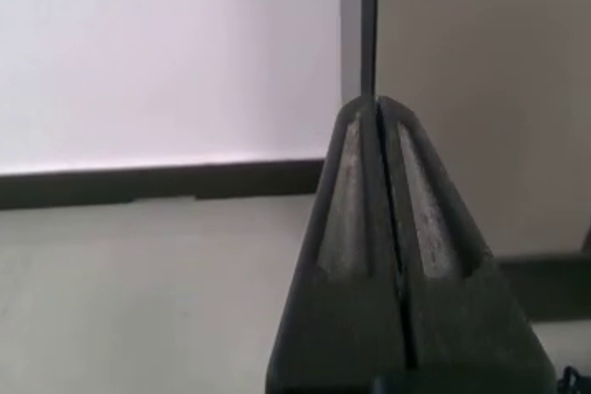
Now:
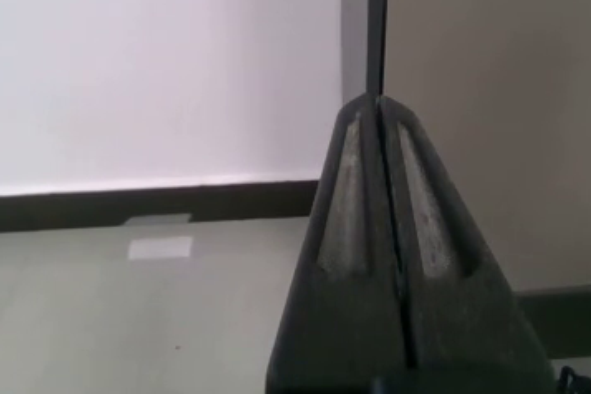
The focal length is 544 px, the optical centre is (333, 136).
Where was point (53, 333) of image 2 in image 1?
[67, 302]
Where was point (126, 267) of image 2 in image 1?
[132, 246]
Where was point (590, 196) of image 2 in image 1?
[570, 161]
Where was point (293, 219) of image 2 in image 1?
[298, 197]
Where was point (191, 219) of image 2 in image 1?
[196, 197]
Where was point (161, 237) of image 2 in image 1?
[168, 214]
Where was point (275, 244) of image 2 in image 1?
[280, 221]
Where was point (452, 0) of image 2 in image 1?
out of view
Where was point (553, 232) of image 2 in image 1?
[537, 197]
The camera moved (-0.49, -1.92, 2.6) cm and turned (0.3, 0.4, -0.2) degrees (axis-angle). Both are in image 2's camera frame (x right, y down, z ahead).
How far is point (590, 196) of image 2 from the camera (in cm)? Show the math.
Same point in image 1: (570, 161)
Lens distortion: small
Without the rotation = (570, 161) rotated by (-0.3, -0.4, 0.2) degrees = (565, 165)
Parallax in y = 165 - 196 = -31 px
Pixels from centre = 165 - 136 = 29 px
Depth = (focal length * move down - pixels from centre * move ahead) / parallax = (544 * (-1.92) - 29 * 2.6) / (-31) = (-1044.48 - 75.4) / (-31) = -1119.88 / (-31) = 36.1 cm
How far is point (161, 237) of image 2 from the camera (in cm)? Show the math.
Same point in image 1: (168, 214)
Lens distortion: small
Without the rotation = (168, 214) rotated by (-0.3, -0.4, 0.2) degrees = (163, 216)
Parallax in y = 216 - 237 = -21 px
Pixels from centre = 216 - 136 = 80 px
Depth = (focal length * move down - pixels from centre * move ahead) / parallax = (544 * (-1.92) - 80 * 2.6) / (-21) = (-1044.48 - 208) / (-21) = -1252.48 / (-21) = 59.6 cm
